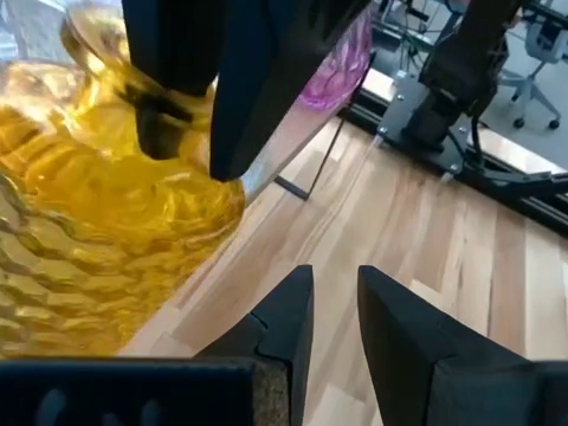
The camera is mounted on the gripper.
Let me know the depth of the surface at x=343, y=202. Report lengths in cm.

44.1

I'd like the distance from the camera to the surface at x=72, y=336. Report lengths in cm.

10.6

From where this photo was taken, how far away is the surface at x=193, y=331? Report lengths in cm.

30.6

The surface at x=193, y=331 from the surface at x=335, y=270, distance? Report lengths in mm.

147

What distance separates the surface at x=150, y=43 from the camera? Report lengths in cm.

8.3

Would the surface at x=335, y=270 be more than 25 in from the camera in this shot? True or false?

false

